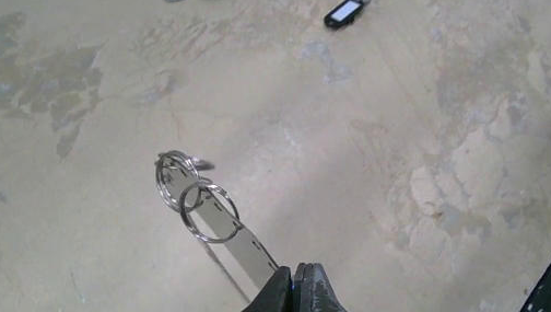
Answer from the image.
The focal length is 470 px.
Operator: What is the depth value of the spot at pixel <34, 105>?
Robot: Approximately 437 millimetres.
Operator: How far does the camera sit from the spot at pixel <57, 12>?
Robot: Depth: 488 millimetres.
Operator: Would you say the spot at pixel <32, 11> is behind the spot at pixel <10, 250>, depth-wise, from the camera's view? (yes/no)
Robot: Yes
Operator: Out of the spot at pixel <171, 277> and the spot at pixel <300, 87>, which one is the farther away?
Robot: The spot at pixel <300, 87> is more distant.
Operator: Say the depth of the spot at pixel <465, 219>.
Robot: Approximately 371 millimetres.
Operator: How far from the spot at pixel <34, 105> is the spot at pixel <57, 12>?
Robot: ~107 millimetres
